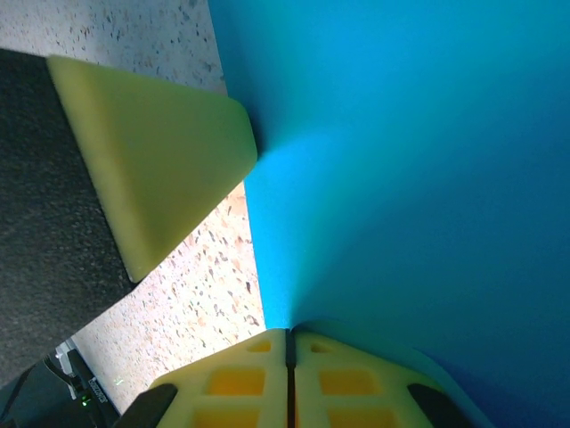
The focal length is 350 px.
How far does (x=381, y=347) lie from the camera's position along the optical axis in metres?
0.073

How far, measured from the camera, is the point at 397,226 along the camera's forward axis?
6.2cm

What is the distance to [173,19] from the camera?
3.65 inches

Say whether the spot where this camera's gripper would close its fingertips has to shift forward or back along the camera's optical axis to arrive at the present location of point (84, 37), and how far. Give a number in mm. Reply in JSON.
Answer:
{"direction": "forward", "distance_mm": 46}

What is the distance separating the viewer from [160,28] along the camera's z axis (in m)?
0.098

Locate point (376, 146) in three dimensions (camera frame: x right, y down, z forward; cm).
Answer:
(1.6, -1.2, 6.0)

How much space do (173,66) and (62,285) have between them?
7.1cm

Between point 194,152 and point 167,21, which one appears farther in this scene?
point 167,21

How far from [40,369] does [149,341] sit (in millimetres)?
303

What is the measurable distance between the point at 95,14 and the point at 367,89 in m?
0.119

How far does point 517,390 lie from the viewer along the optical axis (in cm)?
5.6

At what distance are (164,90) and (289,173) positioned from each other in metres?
0.031

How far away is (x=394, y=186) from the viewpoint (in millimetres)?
60

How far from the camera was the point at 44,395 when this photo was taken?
37.5 centimetres

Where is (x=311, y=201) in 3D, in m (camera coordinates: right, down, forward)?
(0.005, -0.004, 0.075)

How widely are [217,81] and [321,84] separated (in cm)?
3.3

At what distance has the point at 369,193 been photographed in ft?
0.210

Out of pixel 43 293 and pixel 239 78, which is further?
pixel 239 78

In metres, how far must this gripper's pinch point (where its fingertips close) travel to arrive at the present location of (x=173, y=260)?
0.067

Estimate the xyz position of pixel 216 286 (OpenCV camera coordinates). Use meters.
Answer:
(-0.024, 0.023, 0.118)

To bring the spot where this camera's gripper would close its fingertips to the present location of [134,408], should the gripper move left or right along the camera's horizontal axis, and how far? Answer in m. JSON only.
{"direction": "left", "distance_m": 0.026}

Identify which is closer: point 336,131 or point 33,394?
point 336,131

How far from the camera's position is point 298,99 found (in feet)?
0.228

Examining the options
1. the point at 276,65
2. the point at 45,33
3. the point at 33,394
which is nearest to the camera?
the point at 276,65

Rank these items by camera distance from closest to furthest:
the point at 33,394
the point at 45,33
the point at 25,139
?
the point at 25,139, the point at 45,33, the point at 33,394

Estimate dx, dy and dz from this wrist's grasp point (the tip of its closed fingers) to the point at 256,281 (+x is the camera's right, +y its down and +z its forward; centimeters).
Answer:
(-1.0, -1.6, 0.7)
